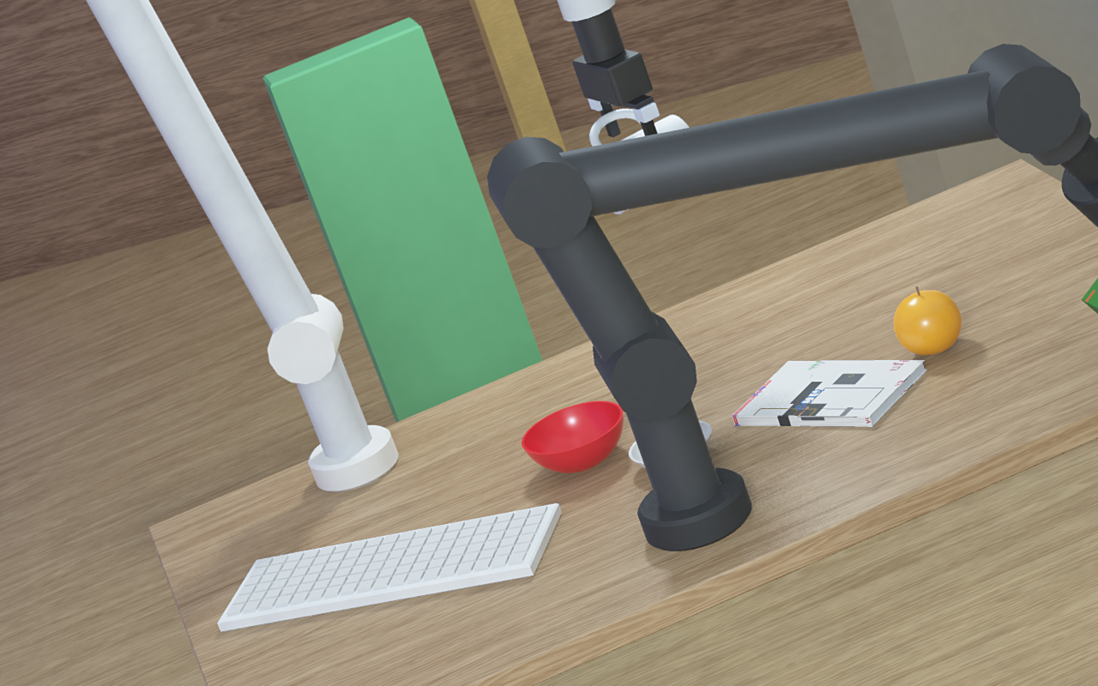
1. Work out whether the spot at <815, 308> or the spot at <832, 146> is the more distant one.
[A] the spot at <832, 146>
[B] the spot at <815, 308>
[B]
2. Work out whether the keyboard at pixel <392, 568> or the spot at <954, 507> is the more distant one.
[A] the keyboard at pixel <392, 568>
[B] the spot at <954, 507>
[B]
3. Work out whether the spot at <810, 156> or the bowl at pixel <575, 436> is the more distant one.
[A] the bowl at pixel <575, 436>
[B] the spot at <810, 156>
[A]
4. Work out whether the spot at <660, 364> or the spot at <642, 285> is the more distant one.
[A] the spot at <642, 285>
[B] the spot at <660, 364>
[A]
5. Say the depth of the book at pixel <829, 393>.
[A] 21ft
[B] 5ft
[C] 44ft
[D] 10ft
[D]
6. I'm wondering how far the keyboard at pixel <392, 568> is from the bowl at pixel <575, 436>. Round it.
1ft
7. Depth of the spot at <794, 141> from the viewer?
[A] 17ft
[B] 9ft
[C] 5ft
[D] 2ft
[B]
